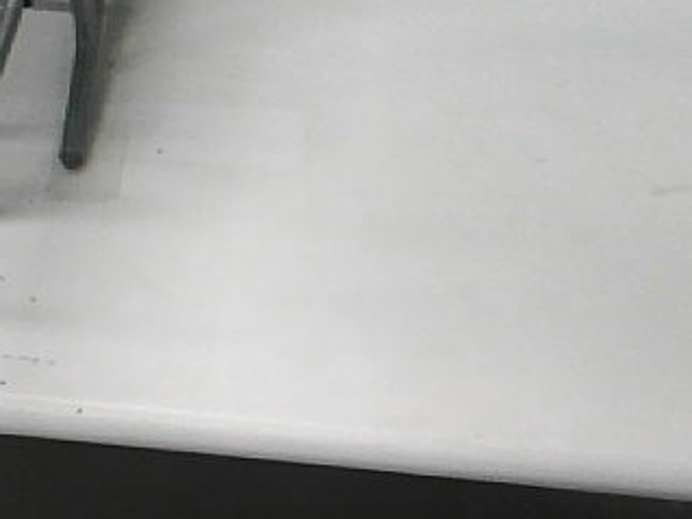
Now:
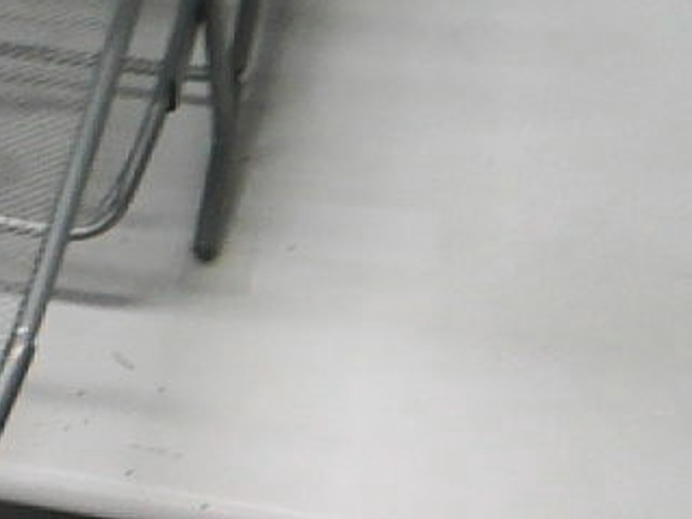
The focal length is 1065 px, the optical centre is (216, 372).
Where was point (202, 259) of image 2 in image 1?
[70, 166]
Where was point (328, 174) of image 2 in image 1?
[195, 77]
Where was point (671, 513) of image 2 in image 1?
[530, 391]
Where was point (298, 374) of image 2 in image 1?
[170, 277]
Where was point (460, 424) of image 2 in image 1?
[331, 317]
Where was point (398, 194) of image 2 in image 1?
[264, 95]
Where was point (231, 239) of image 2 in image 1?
[98, 146]
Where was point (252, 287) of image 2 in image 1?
[122, 193]
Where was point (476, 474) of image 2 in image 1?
[346, 364]
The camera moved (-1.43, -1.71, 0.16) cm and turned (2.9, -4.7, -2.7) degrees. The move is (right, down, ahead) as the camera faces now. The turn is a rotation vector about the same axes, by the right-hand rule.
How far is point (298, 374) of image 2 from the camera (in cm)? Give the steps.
In image 1: (170, 277)
Lens distortion: small
Without the rotation = (170, 277) rotated by (-2.9, 4.7, 2.7) degrees = (261, 331)
Shift in y = 331 - 374 = -43 px
Pixels from centre = 331 - 372 = -41 px
Depth = (focal length × move down - pixels from centre × move ahead) / shift = (1065 × (-1.71) - (-41) × 0.16) / (-43) = (-1821.15 - (-6.56)) / (-43) = -1814.59 / (-43) = 42.2 cm
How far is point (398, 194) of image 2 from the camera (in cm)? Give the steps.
In image 1: (264, 95)
Lens distortion: small
Without the rotation = (264, 95) rotated by (-2.9, 4.7, 2.7) degrees = (363, 155)
Shift in y = 155 - 194 = -39 px
Pixels from centre = 155 - 372 = -217 px
Depth = (focal length × move down - pixels from centre × move ahead) / shift = (1065 × (-1.71) - (-217) × 0.16) / (-39) = (-1821.15 - (-34.72)) / (-39) = -1786.43 / (-39) = 45.8 cm
